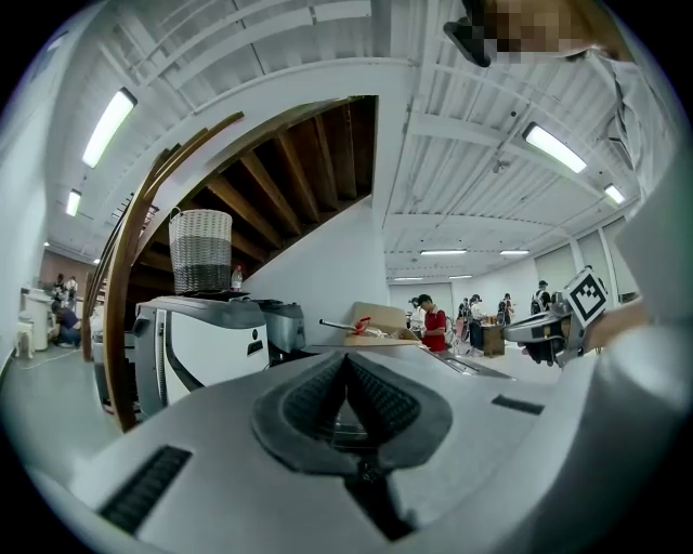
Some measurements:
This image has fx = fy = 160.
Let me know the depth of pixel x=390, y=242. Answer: Roughly 3.82 m from the viewpoint.
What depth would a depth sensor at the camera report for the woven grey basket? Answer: Looks like 0.66 m.
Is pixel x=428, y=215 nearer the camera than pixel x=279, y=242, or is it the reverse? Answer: The nearer one is pixel x=279, y=242.
